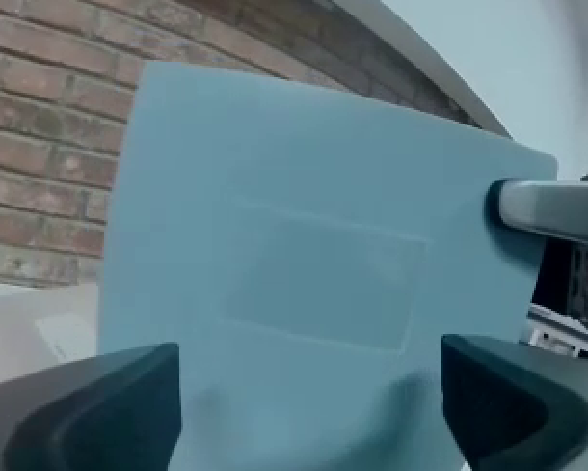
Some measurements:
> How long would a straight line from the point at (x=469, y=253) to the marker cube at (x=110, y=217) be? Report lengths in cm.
I can't find the marker cube in this picture.
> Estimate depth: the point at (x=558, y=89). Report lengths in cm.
From where the picture was taken, the point at (x=558, y=89) is about 119.2 centimeters away.
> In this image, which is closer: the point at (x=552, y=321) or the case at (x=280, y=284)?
Comparing the point at (x=552, y=321) with the case at (x=280, y=284), the nearer to the camera is the case at (x=280, y=284).
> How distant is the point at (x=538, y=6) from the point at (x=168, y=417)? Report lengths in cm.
Measured in 3D, the distance from the point at (x=168, y=417) to the point at (x=538, y=6) is 182.5 centimeters.
